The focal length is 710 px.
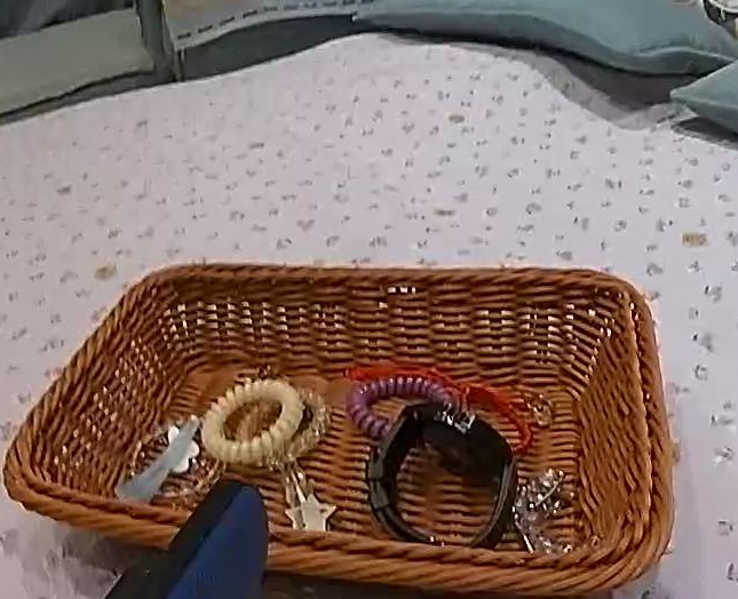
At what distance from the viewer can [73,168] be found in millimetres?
776

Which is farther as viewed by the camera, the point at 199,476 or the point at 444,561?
the point at 199,476

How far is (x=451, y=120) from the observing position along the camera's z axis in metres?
0.778

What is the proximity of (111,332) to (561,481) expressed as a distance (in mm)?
251

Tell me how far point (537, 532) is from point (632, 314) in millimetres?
117

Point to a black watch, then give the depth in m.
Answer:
(441, 472), 0.318 m

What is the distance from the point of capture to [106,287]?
1.752 ft

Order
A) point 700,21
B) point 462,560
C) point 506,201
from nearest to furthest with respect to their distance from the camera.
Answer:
point 462,560 < point 506,201 < point 700,21

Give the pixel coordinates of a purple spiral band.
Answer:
[387,404]

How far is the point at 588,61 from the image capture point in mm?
832

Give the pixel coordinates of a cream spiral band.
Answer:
(255, 423)

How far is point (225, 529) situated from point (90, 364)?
28.0 cm

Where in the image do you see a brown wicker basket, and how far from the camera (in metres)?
(639, 404), 0.271 metres

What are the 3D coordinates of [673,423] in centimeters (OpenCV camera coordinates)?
(16.1, 6.8, 34.7)

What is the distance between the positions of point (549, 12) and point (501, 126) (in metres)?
0.196

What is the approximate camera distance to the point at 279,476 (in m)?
0.329

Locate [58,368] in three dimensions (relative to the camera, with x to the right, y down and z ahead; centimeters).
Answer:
(-21.5, 4.6, 44.9)

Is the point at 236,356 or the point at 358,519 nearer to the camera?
the point at 358,519

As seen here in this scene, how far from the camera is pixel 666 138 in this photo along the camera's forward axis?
677 mm

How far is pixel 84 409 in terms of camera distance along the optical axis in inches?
13.48

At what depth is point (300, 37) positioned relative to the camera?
1.183m
